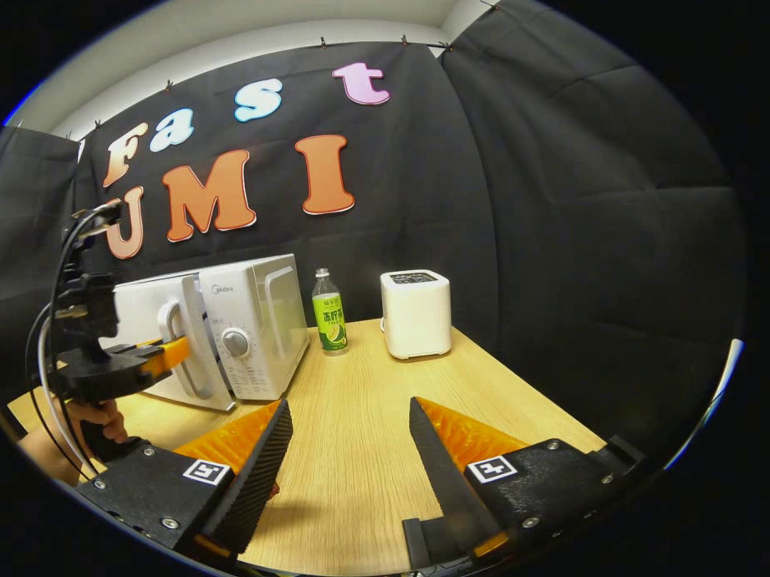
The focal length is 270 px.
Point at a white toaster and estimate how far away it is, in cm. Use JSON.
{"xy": [415, 311], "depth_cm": 45.4}
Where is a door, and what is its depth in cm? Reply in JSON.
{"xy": [145, 311], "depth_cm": 30.2}
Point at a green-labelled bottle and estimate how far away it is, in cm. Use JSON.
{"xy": [329, 319], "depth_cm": 55.6}
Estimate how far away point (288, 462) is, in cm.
23.8
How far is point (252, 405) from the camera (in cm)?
37.0
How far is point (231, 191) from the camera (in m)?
0.756
